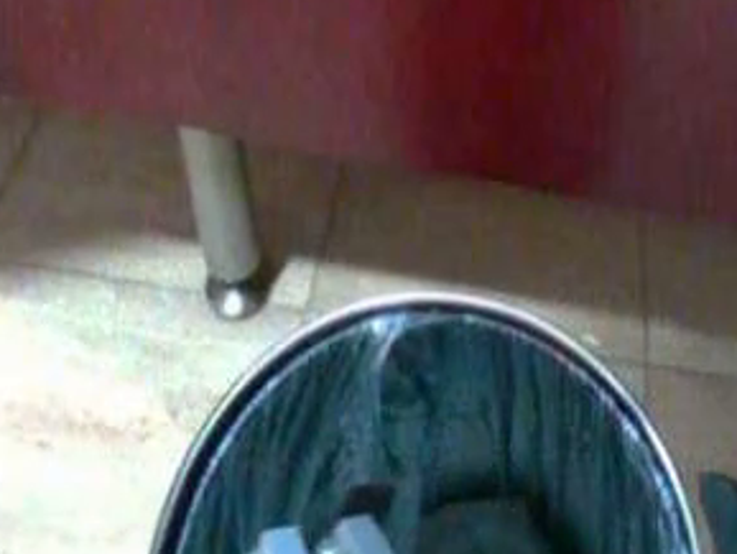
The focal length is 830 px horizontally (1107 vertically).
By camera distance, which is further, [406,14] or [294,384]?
[406,14]

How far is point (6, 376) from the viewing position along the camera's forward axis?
30.14 inches

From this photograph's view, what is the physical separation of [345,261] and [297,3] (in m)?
0.311

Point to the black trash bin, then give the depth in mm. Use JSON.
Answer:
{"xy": [207, 465], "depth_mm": 391}

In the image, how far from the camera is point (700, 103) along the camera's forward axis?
1.593 ft

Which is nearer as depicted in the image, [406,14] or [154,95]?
[406,14]

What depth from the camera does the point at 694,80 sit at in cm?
47.8

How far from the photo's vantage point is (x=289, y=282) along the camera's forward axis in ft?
2.603

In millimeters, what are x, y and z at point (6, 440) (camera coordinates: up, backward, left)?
(-98, -737, 286)

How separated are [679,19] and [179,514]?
32.9 centimetres

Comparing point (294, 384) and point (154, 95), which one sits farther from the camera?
point (154, 95)

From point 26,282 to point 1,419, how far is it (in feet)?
0.349

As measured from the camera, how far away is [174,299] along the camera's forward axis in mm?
796

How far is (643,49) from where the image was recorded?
1.554ft

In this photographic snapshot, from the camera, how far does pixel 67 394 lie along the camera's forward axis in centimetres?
75.5

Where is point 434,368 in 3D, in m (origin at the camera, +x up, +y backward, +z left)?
(-0.037, -0.452, -0.037)

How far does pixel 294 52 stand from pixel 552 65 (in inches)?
6.33

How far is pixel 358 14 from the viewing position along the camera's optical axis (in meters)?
0.506
